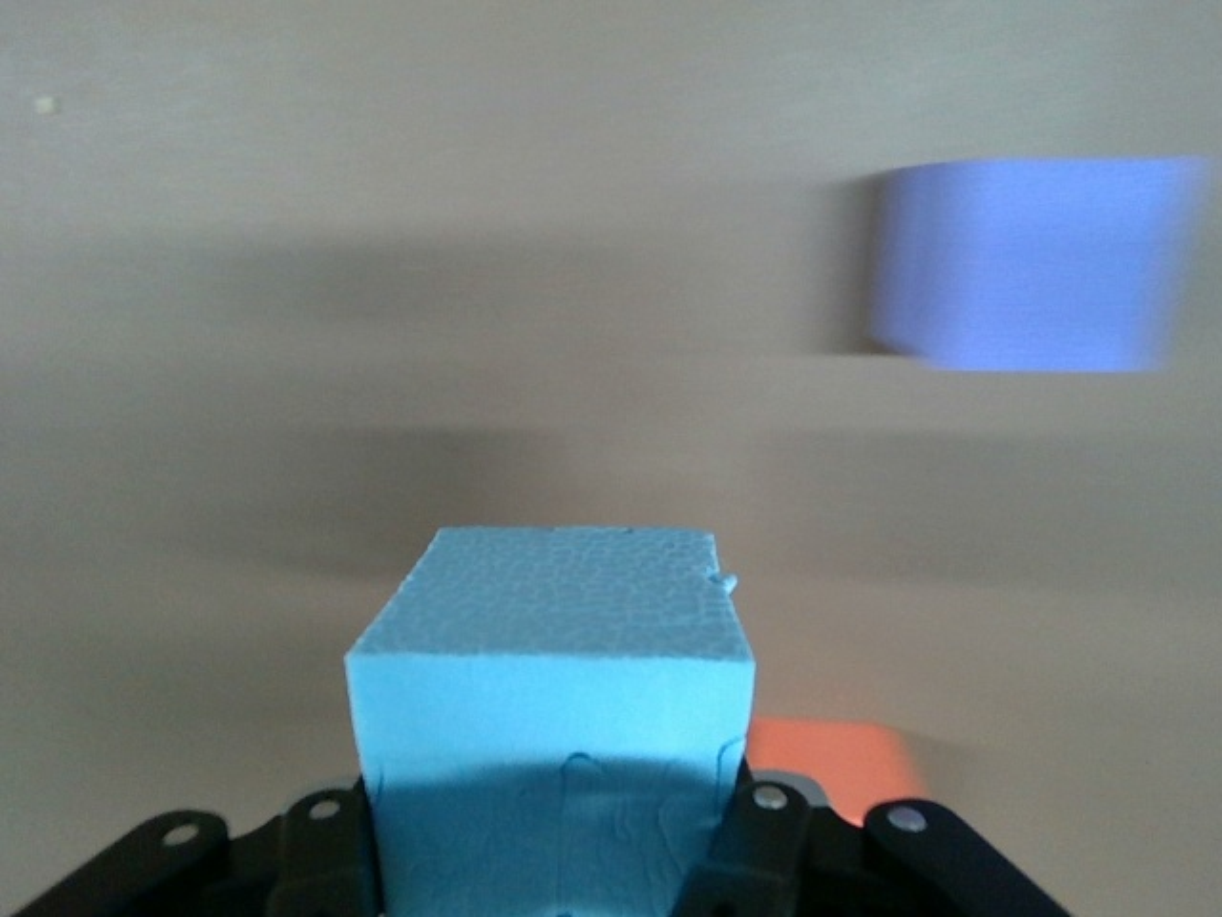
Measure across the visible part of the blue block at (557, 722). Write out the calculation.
Real size ~ 6.0 cm
Opposite edges: (354, 722), (747, 722)
Apparent size = 747 - 354 = 393 px
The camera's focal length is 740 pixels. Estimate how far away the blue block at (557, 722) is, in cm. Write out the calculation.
Depth = focal length * real size / apparent size = 740 * 6.0 / 393 = 11.3 cm
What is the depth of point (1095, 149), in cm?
24.9
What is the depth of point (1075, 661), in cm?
32.0
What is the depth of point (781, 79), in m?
0.246
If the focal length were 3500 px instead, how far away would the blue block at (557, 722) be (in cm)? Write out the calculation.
Depth = focal length * real size / apparent size = 3500 * 6.0 / 393 = 53.4 cm
